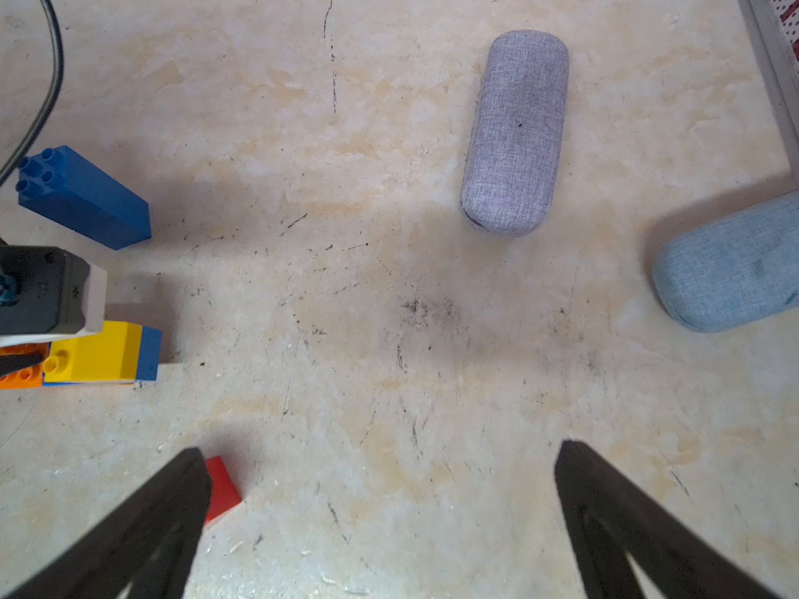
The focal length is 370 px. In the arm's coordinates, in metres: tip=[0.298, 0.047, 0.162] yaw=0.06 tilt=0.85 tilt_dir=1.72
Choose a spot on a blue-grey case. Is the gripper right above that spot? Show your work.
Blue-grey case: at (767, 253)
Going straight down, the gripper lands at: (402, 445)
Gap right in the image ≈ 0.226 m
Gap up in the image ≈ 0.105 m
Image right, in the arm's axes = (cos(yaw), sin(yaw)) = (cos(0.06), sin(0.06)) = (0.998, 0.060)
Image up, in the arm's axes = (-sin(yaw), cos(yaw)) = (-0.060, 0.998)
Move = gap right × image right + gap up × image up = 0.226 × (0.998, 0.060) + 0.105 × (-0.060, 0.998) = (0.219, 0.118) m
Target = tip + move = (0.298, 0.047) + (0.219, 0.118) = (0.517, 0.165) m
Distance to move = √(0.219² + 0.118²) = 0.249 m
Lined up (within 0.02 m)? 0.249 ≥ 0.02, so no
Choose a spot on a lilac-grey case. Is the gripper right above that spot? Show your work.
Lilac-grey case: at (513, 130)
Going straight down, the gripper lands at: (402, 445)
Gap right in the image ≈ 0.082 m
Gap up in the image ≈ 0.192 m
Image right, in the arm's axes = (cos(yaw), sin(yaw)) = (cos(0.06), sin(0.06)) = (0.998, 0.060)
Image up, in the arm's axes = (-sin(yaw), cos(yaw)) = (-0.060, 0.998)
Move = gap right × image right + gap up × image up = 0.082 × (0.998, 0.060) + 0.192 × (-0.060, 0.998) = (0.070, 0.197) m
Target = tip + move = (0.298, 0.047) + (0.070, 0.197) = (0.368, 0.244) m
Distance to move = √(0.070² + 0.197²) = 0.209 m
Lined up (within 0.02 m)? 0.209 ≥ 0.02, so no
